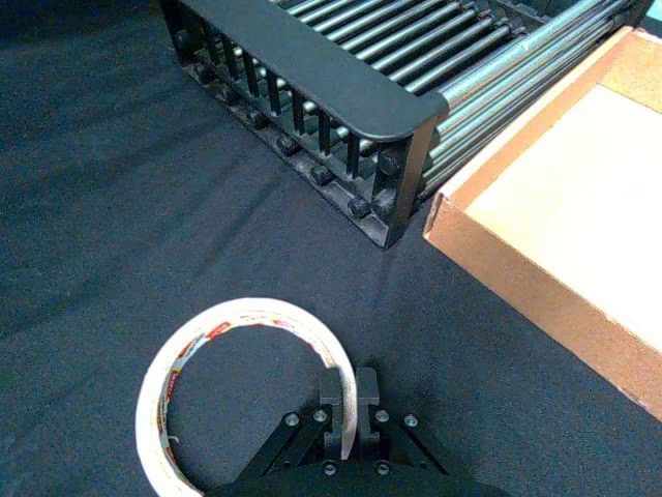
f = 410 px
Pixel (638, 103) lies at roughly 11.1 in from the camera.
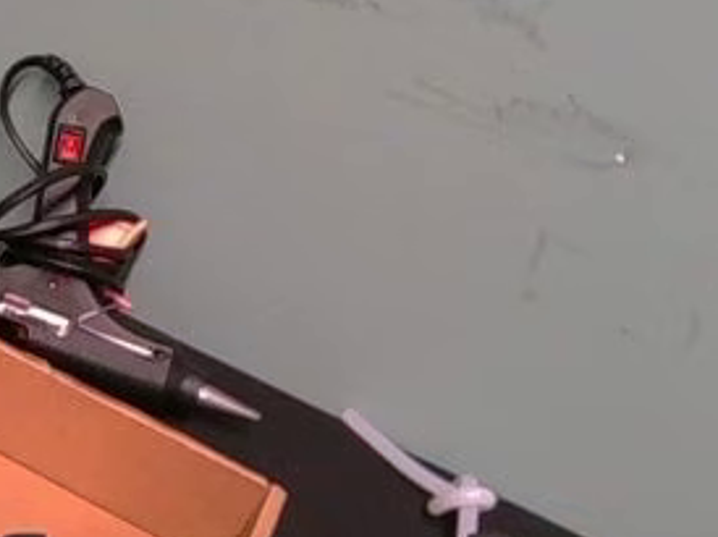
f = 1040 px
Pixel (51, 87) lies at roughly 16.1 in from the camera.
